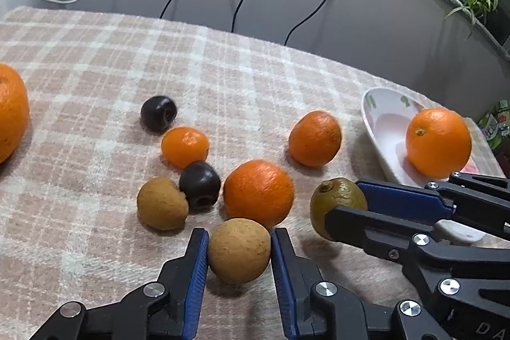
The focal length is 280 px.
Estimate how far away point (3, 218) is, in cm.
10.7
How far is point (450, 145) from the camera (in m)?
0.188
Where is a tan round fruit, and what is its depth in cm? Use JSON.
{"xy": [239, 250], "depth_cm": 10.6}
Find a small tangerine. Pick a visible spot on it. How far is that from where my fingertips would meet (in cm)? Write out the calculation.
Where the fingertips would meet: pixel (239, 237), depth ≈ 13.1 cm
Small tangerine: pixel (185, 146), depth ≈ 15.5 cm
Forward = object depth - fingertip depth = 15.5 - 13.1 = 2.4 cm
Right of the fingertips ≈ -3.1 cm
Down from the fingertips ≈ -4.5 cm
Straight-line distance = √(forward² + right² + down²) = √(2.4² + (-3.1)² + (-4.5)²) = 6.0 cm
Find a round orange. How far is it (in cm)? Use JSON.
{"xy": [438, 141], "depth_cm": 19.1}
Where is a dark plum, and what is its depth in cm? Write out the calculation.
Pixel: (200, 184)
Opposite edges: (190, 164), (211, 209)
Span in pixels = √((211 - 190)² + (209 - 164)²) = 50 px
Real span ≈ 2.6 cm
Distance from the camera = focal length · real span / span in pixels = 280 · 2.6 / 50 = 14.6 cm
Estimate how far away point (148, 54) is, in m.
0.228
